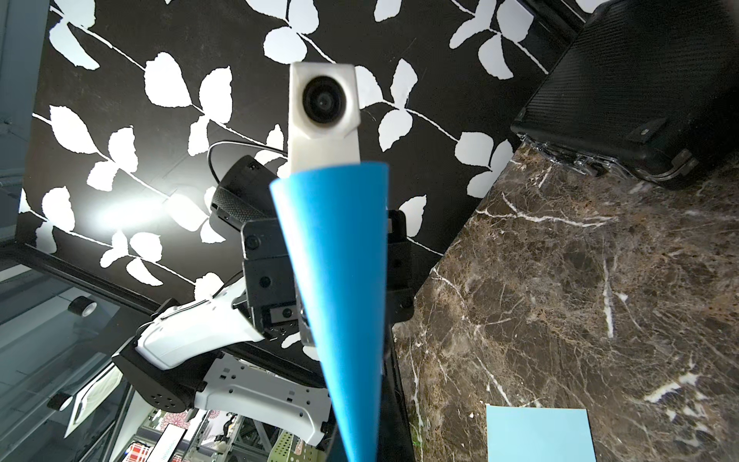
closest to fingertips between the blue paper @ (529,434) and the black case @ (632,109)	The blue paper
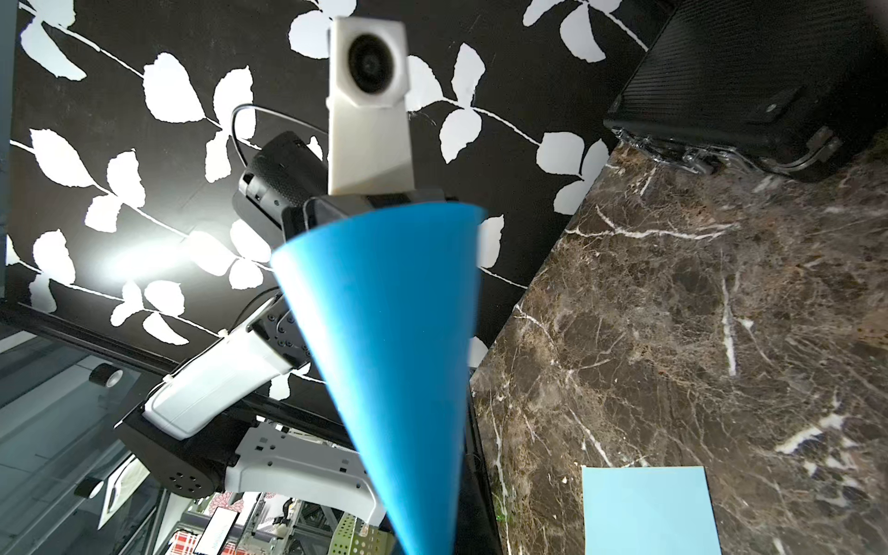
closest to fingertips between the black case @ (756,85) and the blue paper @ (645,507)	The blue paper
